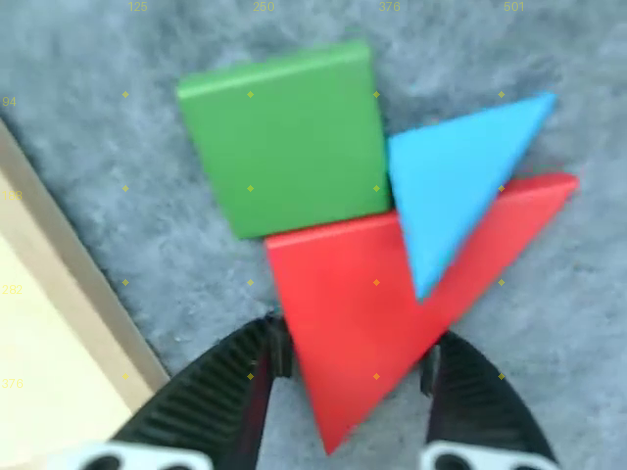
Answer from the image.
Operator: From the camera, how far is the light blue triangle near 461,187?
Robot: 9 cm.
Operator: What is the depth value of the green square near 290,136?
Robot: 9 cm.
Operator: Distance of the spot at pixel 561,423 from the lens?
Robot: 13 cm.
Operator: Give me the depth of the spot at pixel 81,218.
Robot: 11 cm.
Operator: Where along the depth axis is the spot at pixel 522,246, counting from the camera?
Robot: 10 cm.
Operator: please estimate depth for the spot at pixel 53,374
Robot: 12 cm.
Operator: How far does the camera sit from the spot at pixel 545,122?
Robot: 10 cm.
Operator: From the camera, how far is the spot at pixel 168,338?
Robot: 12 cm.
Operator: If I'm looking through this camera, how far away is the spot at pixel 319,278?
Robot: 10 cm.
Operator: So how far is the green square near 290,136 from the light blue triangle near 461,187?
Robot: 4 cm.
